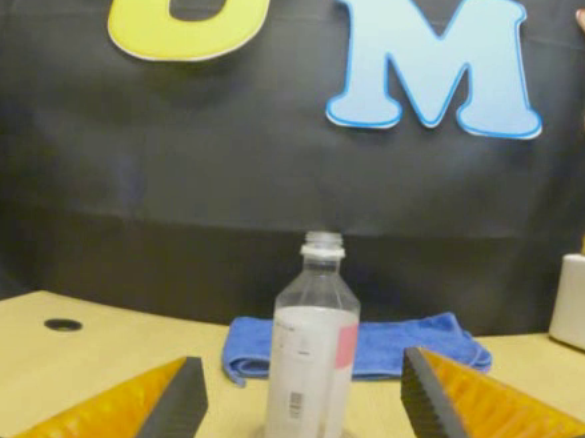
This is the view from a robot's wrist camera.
In camera coordinates, point <352, 73> has a depth of 66.6 centimeters.
From the viewpoint of this photo, point <565, 336> is 60.9 centimeters away.
Relative to the camera, point <77, 4> sits at a depth of 67.5 centimeters.
